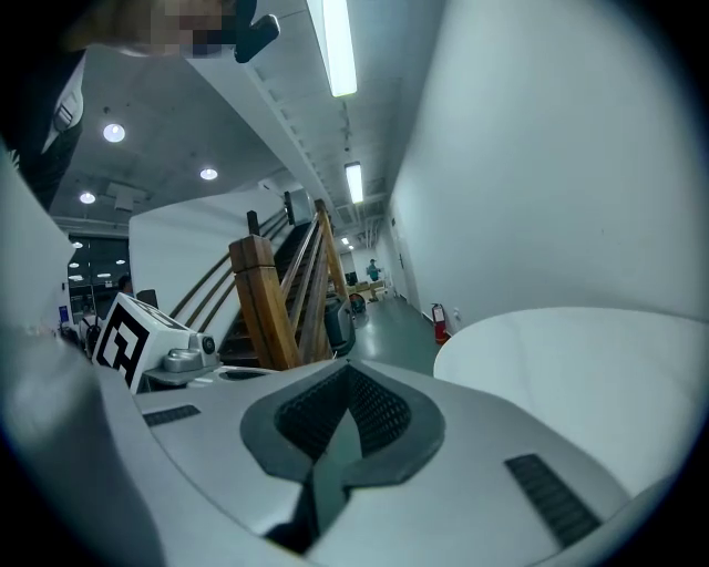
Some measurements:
dist the spot at <300, 210> to the spot at <388, 215> (metres) = 4.13
the spot at <388, 215> depth value (metres) = 3.53
front-most of the spot at <298, 363>, the spot at <300, 210> = spot at <298, 363>
Euclidean distance the spot at <396, 153> to the spot at <298, 363> (metres) = 2.53
the spot at <324, 281> / the spot at <401, 255> distance (metres) = 1.80
estimated depth of the spot at <401, 255> (metres) = 3.33
